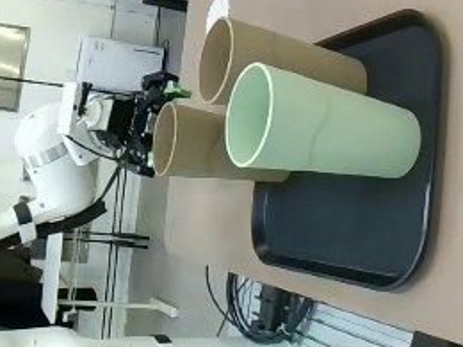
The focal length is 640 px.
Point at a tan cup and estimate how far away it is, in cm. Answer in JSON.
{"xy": [235, 43], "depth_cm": 55.6}
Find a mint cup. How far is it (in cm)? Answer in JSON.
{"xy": [291, 120], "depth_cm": 48.1}
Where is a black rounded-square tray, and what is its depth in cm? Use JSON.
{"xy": [355, 230], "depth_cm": 63.1}
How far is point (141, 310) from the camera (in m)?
4.303
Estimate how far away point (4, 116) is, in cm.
426.0
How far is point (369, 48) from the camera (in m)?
0.619
